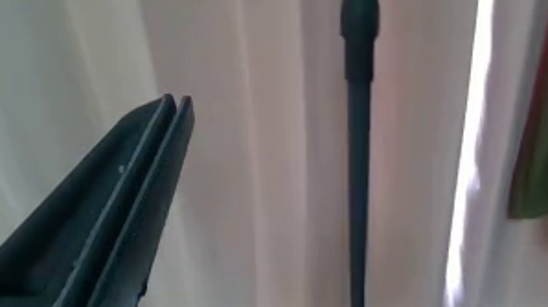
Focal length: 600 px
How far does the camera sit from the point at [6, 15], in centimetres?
77.4 centimeters
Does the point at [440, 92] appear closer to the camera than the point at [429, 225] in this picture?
yes
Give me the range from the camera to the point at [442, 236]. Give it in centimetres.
94.0 centimeters
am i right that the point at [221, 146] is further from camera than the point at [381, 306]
no
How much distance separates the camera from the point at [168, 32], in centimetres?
74.8 centimeters
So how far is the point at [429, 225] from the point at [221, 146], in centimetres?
35.0 centimeters
